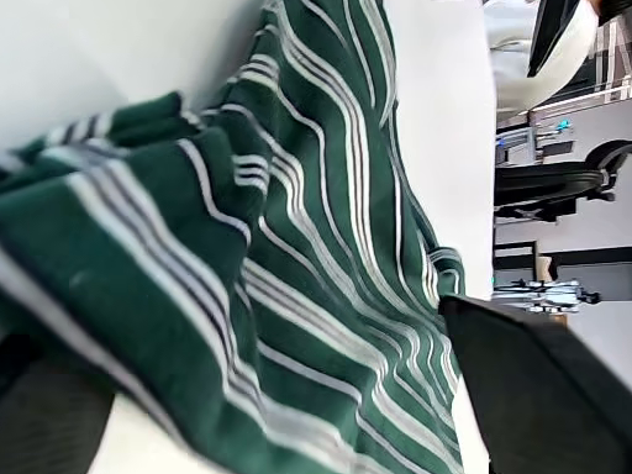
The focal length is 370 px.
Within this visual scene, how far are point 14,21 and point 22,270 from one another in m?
0.073

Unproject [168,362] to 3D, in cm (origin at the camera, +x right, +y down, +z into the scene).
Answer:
(-3.2, 2.7, 7.8)

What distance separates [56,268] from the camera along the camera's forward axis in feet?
0.232

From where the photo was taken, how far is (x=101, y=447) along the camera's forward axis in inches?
3.99

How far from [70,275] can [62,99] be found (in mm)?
62

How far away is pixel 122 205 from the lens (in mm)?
82

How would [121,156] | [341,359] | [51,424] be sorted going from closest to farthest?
[51,424]
[121,156]
[341,359]

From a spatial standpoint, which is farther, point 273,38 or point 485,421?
point 273,38

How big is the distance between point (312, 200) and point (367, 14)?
105mm

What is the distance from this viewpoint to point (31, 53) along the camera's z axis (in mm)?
101

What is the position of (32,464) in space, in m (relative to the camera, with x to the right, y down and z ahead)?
(-0.047, 0.038, 0.058)

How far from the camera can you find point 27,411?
5.7cm

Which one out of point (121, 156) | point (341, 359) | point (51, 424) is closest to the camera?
point (51, 424)

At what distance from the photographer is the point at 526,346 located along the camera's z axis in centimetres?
7.2

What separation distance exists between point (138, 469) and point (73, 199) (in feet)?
0.275

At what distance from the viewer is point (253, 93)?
137 mm

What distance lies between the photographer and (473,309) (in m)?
0.097

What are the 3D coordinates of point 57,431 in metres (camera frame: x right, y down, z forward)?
(-0.047, 0.035, 0.064)

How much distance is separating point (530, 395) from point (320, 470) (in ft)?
0.296

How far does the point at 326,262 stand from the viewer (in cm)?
15.5

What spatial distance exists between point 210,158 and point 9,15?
6.2cm

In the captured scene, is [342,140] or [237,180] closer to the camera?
[237,180]

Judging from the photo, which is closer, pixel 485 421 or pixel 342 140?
pixel 485 421
